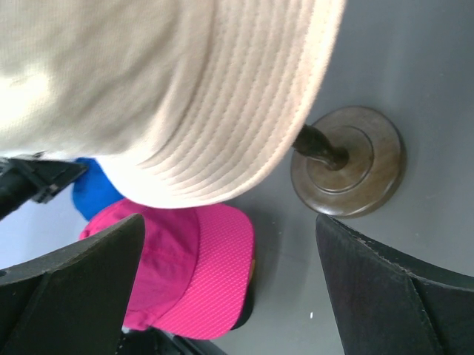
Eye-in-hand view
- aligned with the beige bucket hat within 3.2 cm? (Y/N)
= N
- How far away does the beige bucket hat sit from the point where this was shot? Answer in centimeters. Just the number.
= 12
